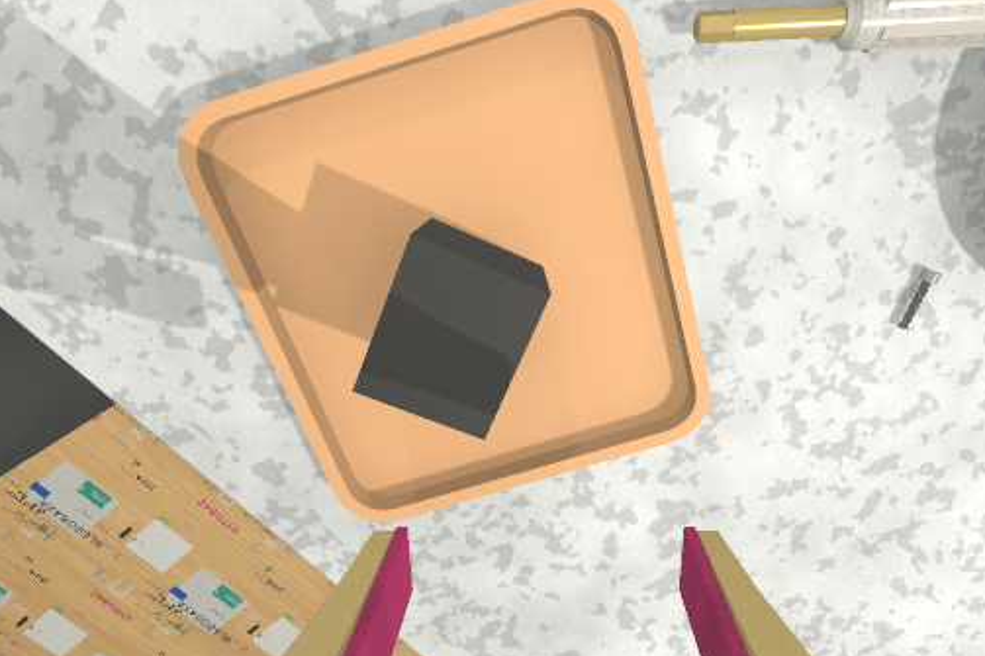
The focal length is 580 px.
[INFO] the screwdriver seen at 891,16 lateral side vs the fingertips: right
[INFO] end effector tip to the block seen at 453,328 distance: 66 millimeters
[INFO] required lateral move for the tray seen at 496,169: left
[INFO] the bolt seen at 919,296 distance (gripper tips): 170 millimeters
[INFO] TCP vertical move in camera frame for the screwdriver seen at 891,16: up
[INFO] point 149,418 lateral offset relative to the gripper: left: 143 millimeters
